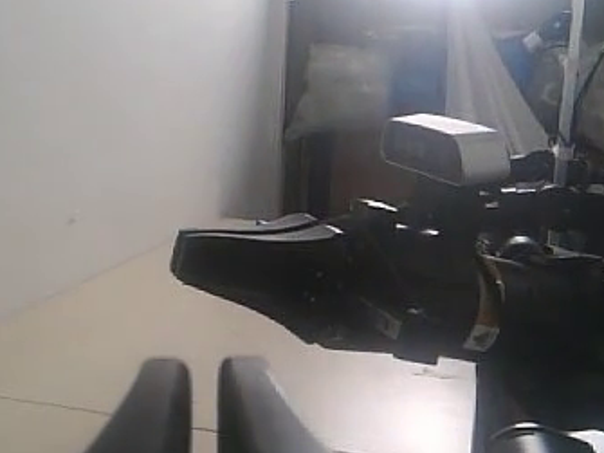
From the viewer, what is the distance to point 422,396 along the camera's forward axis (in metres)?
0.993

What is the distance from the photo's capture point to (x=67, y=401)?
37.28 inches

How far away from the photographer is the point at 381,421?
36.52 inches

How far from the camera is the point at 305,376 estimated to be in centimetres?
103.8

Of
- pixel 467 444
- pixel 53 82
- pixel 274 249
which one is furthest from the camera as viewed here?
pixel 53 82

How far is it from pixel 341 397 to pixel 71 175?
59.4cm

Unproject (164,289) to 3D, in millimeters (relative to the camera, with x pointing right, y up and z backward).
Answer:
(-215, -100, -1383)

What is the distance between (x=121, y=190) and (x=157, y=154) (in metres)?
0.163

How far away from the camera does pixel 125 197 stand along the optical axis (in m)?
1.540

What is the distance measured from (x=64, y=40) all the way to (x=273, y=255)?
3.176ft

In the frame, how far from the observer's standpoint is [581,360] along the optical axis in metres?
0.476

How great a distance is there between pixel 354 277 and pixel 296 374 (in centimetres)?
64.2

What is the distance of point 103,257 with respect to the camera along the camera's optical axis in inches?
58.32

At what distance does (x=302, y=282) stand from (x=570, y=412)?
179 millimetres

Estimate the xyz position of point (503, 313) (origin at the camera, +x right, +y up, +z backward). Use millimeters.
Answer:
(99, -43, -454)

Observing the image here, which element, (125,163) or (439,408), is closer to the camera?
(439,408)

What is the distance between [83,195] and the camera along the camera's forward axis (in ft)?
4.540

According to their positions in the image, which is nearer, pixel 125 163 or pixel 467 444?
pixel 467 444

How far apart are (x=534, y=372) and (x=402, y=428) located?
1.492 feet

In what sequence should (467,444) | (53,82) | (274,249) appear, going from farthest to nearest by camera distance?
1. (53,82)
2. (467,444)
3. (274,249)

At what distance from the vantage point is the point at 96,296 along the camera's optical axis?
4.377ft

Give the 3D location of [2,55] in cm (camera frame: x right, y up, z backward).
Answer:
(-38.6, 22.2, -111.4)
